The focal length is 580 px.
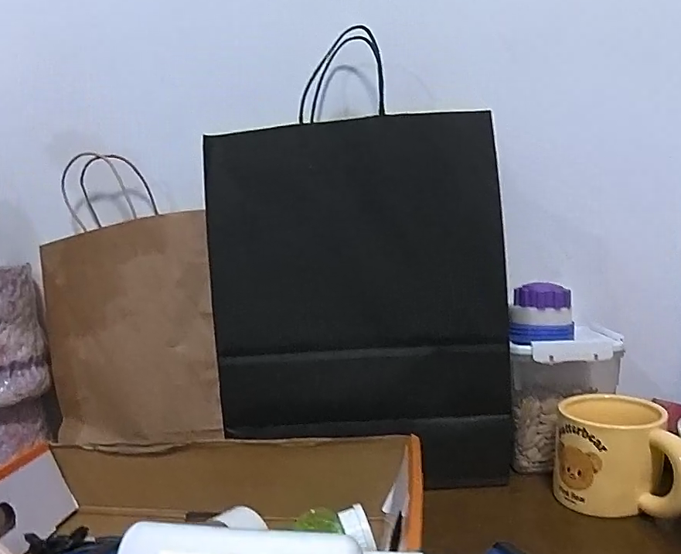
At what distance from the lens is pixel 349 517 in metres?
0.354

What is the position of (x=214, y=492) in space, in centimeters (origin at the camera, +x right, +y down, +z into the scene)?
(-10.4, 17.5, 44.0)

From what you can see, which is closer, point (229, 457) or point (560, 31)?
point (229, 457)

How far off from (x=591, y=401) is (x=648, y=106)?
0.349 meters

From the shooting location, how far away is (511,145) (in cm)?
58.2

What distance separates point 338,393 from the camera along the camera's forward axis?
48.8 cm

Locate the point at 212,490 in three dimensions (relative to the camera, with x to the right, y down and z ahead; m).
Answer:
(-0.105, 0.173, 0.440)

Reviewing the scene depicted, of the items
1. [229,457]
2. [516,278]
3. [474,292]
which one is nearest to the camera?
[229,457]

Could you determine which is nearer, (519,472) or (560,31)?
(519,472)

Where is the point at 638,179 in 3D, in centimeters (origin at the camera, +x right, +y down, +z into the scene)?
(32.5, -12.4, 57.3)

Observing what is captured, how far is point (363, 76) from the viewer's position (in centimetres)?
58.9

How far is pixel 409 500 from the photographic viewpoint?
31.2cm

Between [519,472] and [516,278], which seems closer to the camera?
[519,472]

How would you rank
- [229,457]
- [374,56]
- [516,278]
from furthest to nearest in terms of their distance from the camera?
1. [516,278]
2. [374,56]
3. [229,457]

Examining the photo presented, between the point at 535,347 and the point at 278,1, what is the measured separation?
44.8cm

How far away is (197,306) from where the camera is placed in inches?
21.57

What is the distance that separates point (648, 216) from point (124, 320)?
0.569 meters

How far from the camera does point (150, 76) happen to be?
60.2cm

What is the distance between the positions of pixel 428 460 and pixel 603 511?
0.160 metres

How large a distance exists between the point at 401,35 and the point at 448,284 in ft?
0.953

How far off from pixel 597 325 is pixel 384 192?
28.1 centimetres

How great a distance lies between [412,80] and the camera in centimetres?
58.5

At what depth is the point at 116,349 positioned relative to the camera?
1.802ft
